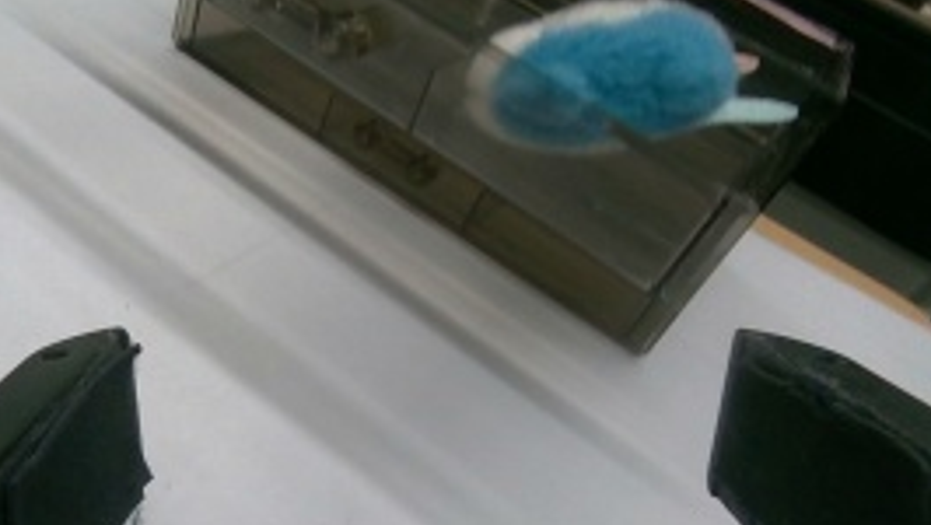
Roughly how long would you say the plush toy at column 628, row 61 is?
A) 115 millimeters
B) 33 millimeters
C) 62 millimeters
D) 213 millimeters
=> C
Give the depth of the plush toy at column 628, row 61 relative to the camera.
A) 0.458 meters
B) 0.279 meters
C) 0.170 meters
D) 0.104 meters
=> C
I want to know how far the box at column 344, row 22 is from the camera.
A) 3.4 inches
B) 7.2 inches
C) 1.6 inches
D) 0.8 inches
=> B
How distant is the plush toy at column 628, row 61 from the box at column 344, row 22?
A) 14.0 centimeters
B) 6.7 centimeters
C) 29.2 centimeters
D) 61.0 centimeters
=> B
